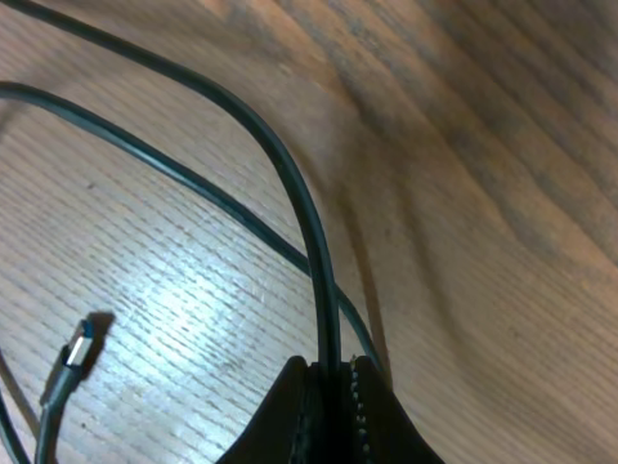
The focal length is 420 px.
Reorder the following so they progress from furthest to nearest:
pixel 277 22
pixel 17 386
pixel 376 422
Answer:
pixel 17 386, pixel 277 22, pixel 376 422

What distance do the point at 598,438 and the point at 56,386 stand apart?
0.743ft

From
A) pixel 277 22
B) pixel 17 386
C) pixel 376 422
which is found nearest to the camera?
pixel 376 422

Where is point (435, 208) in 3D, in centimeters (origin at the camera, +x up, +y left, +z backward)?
(0.9, -4.9, -16.0)

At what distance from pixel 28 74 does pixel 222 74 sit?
6.9 centimetres

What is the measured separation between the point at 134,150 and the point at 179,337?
0.07 meters

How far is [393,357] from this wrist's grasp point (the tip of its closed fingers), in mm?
81

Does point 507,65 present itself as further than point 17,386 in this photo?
No

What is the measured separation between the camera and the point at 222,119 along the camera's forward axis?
0.514 feet

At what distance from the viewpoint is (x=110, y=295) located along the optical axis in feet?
0.55

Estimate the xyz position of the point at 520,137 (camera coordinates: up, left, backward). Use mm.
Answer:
(36, -81, -155)

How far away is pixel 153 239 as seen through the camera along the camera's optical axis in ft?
0.54

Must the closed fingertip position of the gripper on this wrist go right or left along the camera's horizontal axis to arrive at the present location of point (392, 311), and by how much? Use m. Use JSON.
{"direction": "right", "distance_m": 0.029}

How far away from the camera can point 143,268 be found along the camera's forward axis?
0.17 m

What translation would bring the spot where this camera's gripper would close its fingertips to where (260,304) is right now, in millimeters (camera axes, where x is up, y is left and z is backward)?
(5, 23, -71)

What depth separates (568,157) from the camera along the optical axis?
0.512 ft

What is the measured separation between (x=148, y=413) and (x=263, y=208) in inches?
3.80

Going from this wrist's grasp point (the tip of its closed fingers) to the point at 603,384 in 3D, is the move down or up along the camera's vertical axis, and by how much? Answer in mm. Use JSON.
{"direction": "down", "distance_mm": 31}

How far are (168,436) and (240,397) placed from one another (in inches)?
1.36

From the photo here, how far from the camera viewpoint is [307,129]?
156 millimetres

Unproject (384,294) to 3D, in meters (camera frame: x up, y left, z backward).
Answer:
(-0.025, -0.030, -0.165)

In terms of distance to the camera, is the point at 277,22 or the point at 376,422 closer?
the point at 376,422

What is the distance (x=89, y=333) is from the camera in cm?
16.8

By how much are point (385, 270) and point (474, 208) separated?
0.04 m

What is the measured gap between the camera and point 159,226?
163 mm

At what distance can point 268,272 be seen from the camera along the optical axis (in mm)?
164

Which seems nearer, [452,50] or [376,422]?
[376,422]
